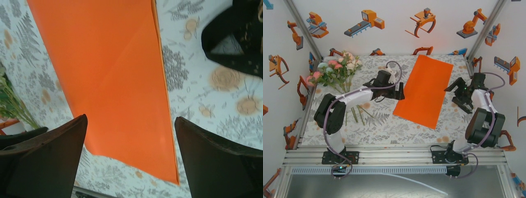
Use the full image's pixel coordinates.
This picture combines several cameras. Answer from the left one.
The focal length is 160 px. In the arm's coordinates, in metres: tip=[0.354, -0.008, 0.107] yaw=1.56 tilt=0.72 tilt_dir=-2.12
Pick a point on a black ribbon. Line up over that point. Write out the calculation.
Black ribbon: pixel (236, 39)
Going straight down, the gripper lands at: (174, 84)
Gap right in the image ≈ 0.055 m
Gap up in the image ≈ 0.064 m
Image right, in the arm's axes = (cos(yaw), sin(yaw)) = (cos(1.56), sin(1.56)) = (0.011, 1.000)
Image up, in the arm's axes = (-sin(yaw), cos(yaw)) = (-1.000, 0.011)
Move = gap right × image right + gap up × image up = 0.055 × (0.011, 1.000) + 0.064 × (-1.000, 0.011) = (-0.063, 0.056) m
New position = tip + move = (0.354, -0.008) + (-0.063, 0.056) = (0.291, 0.048) m
Length of the move = √((-0.063)² + 0.056²) = 0.084 m
Lined up before moving (within 0.02 m)? 0.084 ≥ 0.02, so no
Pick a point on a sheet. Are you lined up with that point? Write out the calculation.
Sheet: pixel (111, 70)
Going straight down, the gripper lands at: (174, 84)
Gap right in the image ≈ -0.112 m
Gap up in the image ≈ -0.004 m
Image right, in the arm's axes = (cos(yaw), sin(yaw)) = (cos(1.56), sin(1.56)) = (0.011, 1.000)
Image up, in the arm's axes = (-sin(yaw), cos(yaw)) = (-1.000, 0.011)
Move = gap right × image right + gap up × image up = -0.112 × (0.011, 1.000) + (-0.004) × (-1.000, 0.011) = (0.003, -0.112) m
New position = tip + move = (0.354, -0.008) + (0.003, -0.112) = (0.357, -0.120) m
Length of the move = √(0.003² + (-0.112)²) = 0.112 m
Lined up (within 0.02 m)? 0.112 ≥ 0.02, so no
